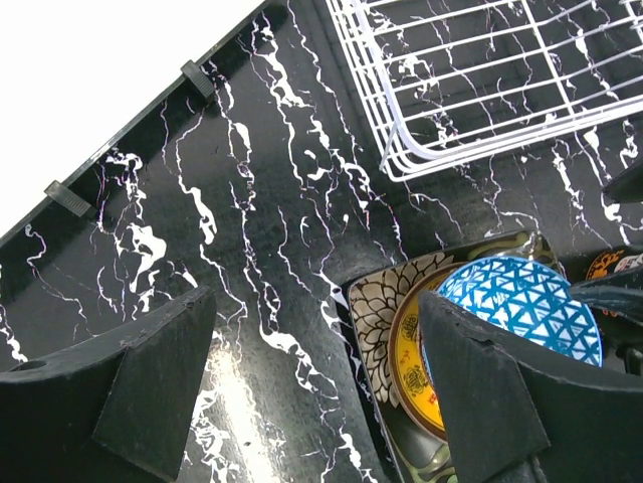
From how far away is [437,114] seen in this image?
382 millimetres

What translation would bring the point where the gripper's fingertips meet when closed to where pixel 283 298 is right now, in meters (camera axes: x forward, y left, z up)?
(0.189, 0.032, -0.026)

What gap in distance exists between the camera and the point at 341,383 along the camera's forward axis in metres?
0.331

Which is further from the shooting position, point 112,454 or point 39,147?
point 39,147

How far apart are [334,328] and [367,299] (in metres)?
0.041

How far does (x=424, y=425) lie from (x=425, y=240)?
0.510ft

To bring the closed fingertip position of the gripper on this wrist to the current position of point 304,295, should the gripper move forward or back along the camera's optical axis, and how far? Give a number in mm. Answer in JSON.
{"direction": "forward", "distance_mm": 192}

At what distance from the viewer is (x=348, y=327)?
34.0cm

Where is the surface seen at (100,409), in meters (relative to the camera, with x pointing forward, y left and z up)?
(0.071, 0.040, -0.030)

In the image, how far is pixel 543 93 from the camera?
15.64 inches

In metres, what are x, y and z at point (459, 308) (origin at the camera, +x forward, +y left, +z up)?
(0.119, -0.042, -0.019)

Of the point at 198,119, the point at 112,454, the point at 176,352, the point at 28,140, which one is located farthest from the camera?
the point at 198,119

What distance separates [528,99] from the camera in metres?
0.395

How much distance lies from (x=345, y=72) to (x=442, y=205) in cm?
16.0

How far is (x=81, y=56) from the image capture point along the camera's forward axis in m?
0.294

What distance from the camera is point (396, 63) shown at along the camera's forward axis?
387 mm

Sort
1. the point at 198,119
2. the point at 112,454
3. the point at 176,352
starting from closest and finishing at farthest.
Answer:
the point at 112,454, the point at 176,352, the point at 198,119

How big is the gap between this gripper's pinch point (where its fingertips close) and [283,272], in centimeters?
19.6

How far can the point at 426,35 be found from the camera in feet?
1.299

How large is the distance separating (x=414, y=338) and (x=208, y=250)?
0.190 meters

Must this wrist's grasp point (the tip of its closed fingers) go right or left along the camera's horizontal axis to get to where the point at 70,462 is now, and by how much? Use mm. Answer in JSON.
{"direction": "left", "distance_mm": 41}

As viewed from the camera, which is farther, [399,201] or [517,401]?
[399,201]

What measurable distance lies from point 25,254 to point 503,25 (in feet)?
1.660

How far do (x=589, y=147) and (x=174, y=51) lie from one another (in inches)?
15.94

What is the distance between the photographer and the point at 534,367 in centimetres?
7.5

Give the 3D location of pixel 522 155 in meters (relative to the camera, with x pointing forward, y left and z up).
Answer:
(0.383, -0.197, 0.088)

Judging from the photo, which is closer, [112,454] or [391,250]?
[112,454]
